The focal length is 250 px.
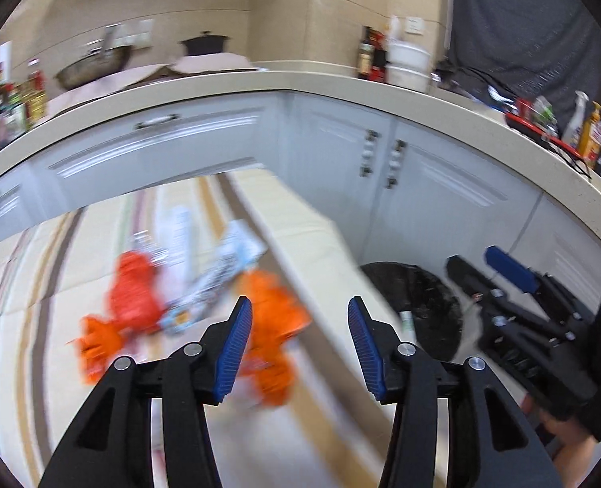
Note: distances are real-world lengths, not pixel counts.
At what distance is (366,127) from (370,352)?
556 millimetres

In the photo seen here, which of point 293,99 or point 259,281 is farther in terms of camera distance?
point 293,99

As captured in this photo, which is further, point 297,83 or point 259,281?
point 297,83

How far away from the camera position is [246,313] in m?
0.109

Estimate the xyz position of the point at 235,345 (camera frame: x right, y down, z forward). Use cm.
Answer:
(-2.6, 4.1, 9.0)

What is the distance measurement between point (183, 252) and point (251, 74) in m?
0.595

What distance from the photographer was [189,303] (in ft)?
0.570

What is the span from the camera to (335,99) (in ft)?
1.812

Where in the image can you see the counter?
[60, 263]

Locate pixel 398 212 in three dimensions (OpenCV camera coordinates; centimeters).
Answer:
(23.1, -7.3, 54.9)

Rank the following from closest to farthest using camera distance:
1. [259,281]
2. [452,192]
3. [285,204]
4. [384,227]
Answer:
[259,281], [285,204], [452,192], [384,227]

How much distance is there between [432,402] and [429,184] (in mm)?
494

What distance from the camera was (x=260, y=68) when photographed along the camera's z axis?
616 mm

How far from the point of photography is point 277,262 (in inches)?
10.07

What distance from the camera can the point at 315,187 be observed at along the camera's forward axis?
2.506 ft

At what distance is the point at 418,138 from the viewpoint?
430 millimetres

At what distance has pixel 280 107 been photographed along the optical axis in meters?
0.705

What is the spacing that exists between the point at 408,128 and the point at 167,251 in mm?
485
